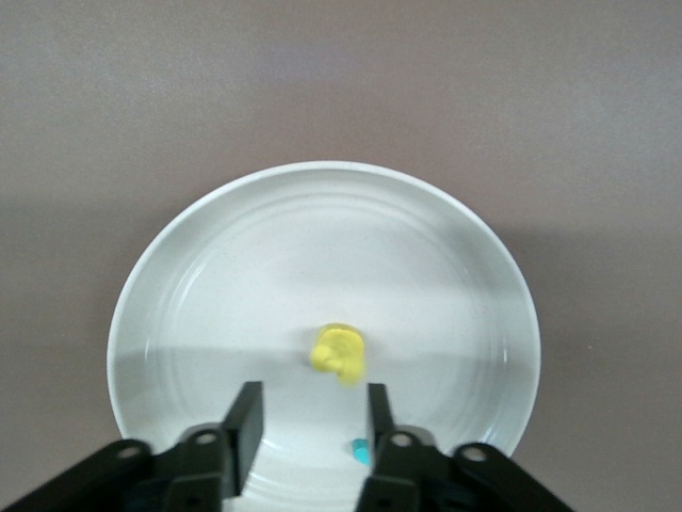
The image puts the yellow letter located at (339, 355) at a depth of 203 mm.
Going straight from point (427, 179) to point (144, 427) covers 181 mm.
Of point (553, 320) and point (374, 48), the one farther from the camera is point (553, 320).
Measured from the camera, point (144, 427) is 197 mm away.
Relative to the camera, point (9, 147) sits at a depth of 186 mm.
Measured from the camera, point (348, 347) is 202 mm away.
The distance from the camera to point (427, 179) is 197 mm.
Point (420, 126) sits 192 mm from the camera.
